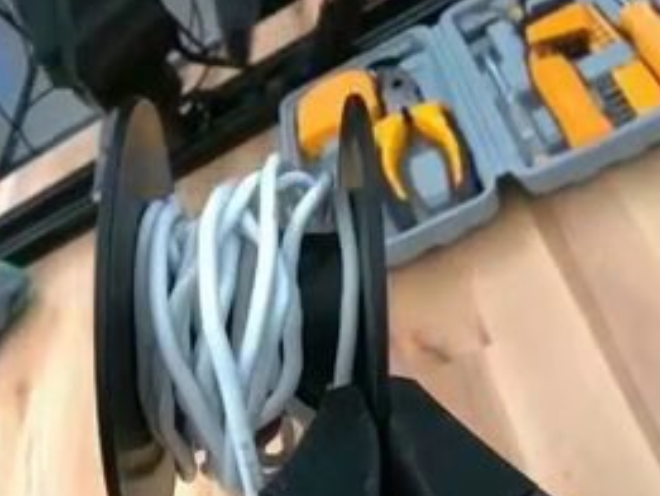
| the surface at (330,150) distance from lens | 553 millimetres |
| the surface at (441,385) z-depth | 412 millimetres |
| the surface at (213,358) distance from lens | 109 millimetres |
| estimated depth of the surface at (590,350) | 384 millimetres |
| more remote of the surface at (271,385) and the surface at (39,489) | the surface at (39,489) |
| the surface at (395,282) distance from lens | 477 millimetres |
| est. distance the surface at (395,282) to the surface at (441,385) | 84 millimetres |
